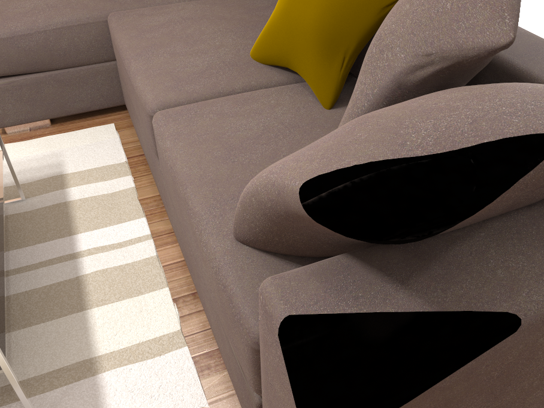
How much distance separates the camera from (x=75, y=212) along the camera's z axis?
2236 millimetres

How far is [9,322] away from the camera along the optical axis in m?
1.80

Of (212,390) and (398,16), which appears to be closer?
(398,16)

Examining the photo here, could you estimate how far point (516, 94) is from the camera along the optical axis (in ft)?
3.22

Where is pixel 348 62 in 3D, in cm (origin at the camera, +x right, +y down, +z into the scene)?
(25, -46, 172)

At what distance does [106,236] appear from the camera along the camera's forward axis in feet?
6.96

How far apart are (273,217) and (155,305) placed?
95 centimetres

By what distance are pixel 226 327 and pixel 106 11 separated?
186cm

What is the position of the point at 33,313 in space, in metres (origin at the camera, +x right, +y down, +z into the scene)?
(-0.82, 0.37, 1.82)

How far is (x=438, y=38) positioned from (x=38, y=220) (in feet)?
5.69

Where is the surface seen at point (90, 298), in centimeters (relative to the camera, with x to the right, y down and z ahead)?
(-64, 33, 188)

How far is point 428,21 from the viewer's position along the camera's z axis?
1.22 m

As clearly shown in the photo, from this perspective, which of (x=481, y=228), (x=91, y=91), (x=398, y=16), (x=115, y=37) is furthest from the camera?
(x=91, y=91)

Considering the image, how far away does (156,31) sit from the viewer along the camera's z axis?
227cm

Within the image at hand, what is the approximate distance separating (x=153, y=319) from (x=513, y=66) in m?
1.39

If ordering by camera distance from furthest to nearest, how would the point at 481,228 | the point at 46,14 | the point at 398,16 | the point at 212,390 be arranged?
the point at 46,14 → the point at 212,390 → the point at 398,16 → the point at 481,228

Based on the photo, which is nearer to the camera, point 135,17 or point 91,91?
point 135,17

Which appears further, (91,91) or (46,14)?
(91,91)

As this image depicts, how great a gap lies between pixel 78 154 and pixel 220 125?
1.17 m

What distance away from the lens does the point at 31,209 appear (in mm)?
2246

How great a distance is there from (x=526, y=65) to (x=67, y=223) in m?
1.77

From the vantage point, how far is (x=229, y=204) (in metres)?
1.40

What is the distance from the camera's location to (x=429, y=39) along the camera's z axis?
1208mm
